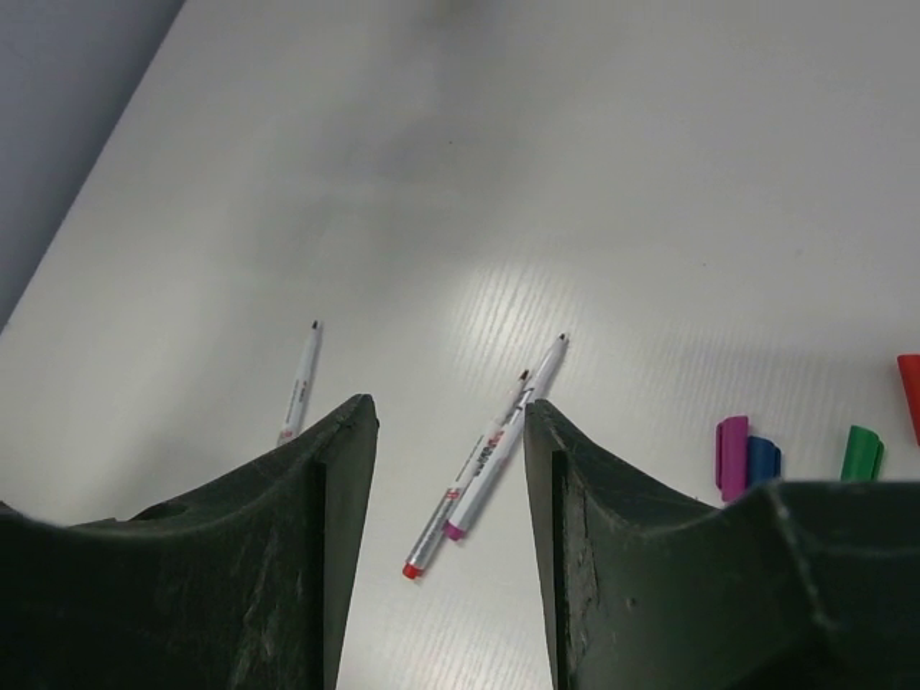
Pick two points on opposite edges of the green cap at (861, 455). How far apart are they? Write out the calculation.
Actual size ≈ 1.5 cm
Edge pixels: (846, 452), (881, 459)
Size in pixels = √((881 - 846)² + (459 - 452)²) = 36 px
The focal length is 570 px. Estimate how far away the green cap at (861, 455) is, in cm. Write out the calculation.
Depth = focal length × actual size / size in pixels = 570 × 1.5 / 36 = 23.8 cm
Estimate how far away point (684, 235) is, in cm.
32.5
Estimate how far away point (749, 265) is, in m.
0.306
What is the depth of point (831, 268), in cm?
28.9
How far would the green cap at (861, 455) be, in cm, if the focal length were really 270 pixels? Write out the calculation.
Depth = focal length × actual size / size in pixels = 270 × 1.5 / 36 = 11.2 cm
